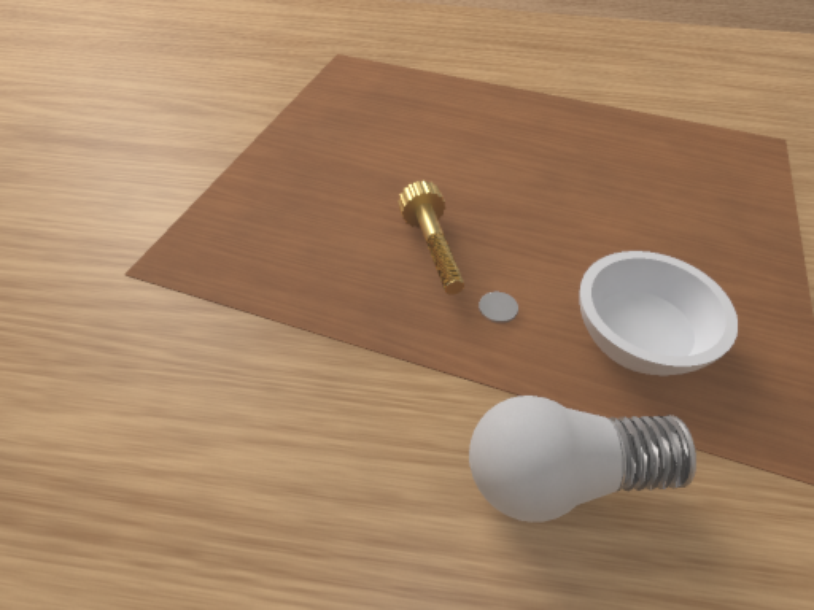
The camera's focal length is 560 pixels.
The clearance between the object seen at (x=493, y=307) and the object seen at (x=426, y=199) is 12mm.
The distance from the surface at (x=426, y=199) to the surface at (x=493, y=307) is 69mm.
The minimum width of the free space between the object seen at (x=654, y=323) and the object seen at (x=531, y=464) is 26mm.
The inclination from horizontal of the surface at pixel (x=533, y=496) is 62°.
